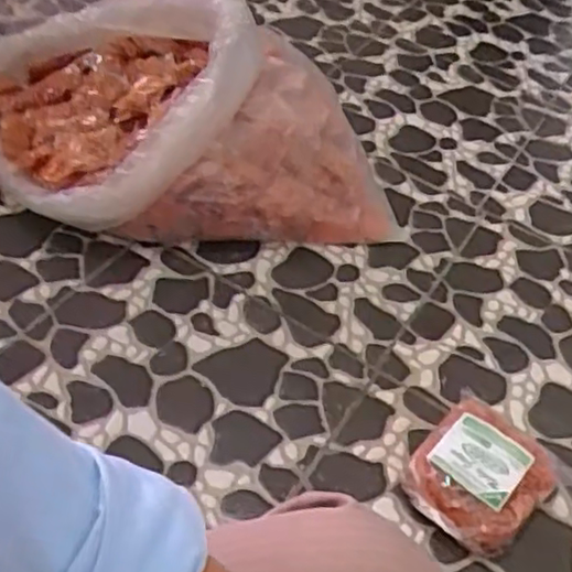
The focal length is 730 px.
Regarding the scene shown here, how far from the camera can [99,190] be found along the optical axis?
1011 millimetres

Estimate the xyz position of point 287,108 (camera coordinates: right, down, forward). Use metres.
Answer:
(0.002, -0.252, 1.030)

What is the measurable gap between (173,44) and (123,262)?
1.114ft

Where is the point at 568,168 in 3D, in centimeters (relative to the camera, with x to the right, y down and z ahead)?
(48.8, -20.4, 126.4)

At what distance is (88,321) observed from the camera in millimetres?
922

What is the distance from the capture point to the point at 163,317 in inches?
36.79

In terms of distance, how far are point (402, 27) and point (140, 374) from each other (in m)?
0.88

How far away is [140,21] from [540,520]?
0.85 meters

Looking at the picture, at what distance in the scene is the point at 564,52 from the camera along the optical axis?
1452 millimetres

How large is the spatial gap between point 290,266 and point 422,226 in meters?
0.23

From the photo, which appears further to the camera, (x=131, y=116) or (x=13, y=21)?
(x=13, y=21)

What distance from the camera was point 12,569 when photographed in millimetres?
271

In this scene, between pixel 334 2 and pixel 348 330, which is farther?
pixel 334 2

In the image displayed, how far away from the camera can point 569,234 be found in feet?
3.80

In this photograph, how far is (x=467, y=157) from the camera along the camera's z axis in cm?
123.4

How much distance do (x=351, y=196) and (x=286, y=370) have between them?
280 mm

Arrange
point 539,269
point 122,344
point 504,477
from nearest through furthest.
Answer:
point 504,477, point 122,344, point 539,269

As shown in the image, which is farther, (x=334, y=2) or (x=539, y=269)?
(x=334, y=2)

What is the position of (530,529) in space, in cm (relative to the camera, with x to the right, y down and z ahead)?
(27.4, 27.2, 83.6)

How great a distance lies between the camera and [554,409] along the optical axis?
0.95 m

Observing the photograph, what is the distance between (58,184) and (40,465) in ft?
2.66

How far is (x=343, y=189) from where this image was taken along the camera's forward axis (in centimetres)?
104.3

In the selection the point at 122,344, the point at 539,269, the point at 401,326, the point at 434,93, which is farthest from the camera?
the point at 434,93
